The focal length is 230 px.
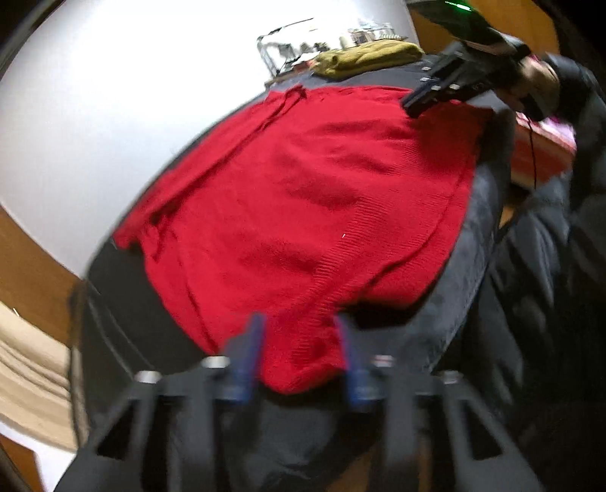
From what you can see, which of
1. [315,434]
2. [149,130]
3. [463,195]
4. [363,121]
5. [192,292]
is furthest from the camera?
[149,130]

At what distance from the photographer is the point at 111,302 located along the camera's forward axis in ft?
0.95

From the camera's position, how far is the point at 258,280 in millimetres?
176

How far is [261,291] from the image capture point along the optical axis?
16.8 cm

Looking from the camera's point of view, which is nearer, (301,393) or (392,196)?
(301,393)

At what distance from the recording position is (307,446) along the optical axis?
0.339 feet

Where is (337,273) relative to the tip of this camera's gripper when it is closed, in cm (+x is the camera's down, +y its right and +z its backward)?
(-2.4, 2.3, -2.0)

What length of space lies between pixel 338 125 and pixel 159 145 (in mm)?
1579

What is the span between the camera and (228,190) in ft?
0.93

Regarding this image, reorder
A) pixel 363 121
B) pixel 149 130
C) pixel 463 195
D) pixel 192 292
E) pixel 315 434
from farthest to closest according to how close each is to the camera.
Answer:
pixel 149 130
pixel 363 121
pixel 192 292
pixel 463 195
pixel 315 434

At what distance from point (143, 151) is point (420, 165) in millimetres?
1712

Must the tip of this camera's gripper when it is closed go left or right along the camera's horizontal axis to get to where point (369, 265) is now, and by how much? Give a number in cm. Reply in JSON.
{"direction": "right", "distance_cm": 4.2}

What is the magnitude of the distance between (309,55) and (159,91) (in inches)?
46.78

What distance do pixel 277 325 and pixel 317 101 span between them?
40.2cm

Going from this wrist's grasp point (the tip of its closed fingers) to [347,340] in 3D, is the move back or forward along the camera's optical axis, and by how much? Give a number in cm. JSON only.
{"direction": "back", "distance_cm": 3.9}

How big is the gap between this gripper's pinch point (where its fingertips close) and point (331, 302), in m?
0.02

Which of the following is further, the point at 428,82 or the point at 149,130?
the point at 149,130

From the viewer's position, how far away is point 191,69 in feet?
3.75

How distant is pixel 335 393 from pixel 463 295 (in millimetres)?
97

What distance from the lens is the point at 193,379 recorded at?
0.07 m

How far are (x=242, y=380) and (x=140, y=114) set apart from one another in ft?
5.86

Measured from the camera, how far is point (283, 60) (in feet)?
4.92

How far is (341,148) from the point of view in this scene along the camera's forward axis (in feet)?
0.76

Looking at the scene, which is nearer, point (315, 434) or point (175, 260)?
point (315, 434)

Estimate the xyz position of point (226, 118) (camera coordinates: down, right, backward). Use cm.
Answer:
(-41.3, -22.8, -59.0)

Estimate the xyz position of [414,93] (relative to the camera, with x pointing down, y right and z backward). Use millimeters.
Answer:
(-181, 124, -193)

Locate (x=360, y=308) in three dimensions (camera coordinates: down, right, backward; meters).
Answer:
(0.032, 0.036, -0.141)
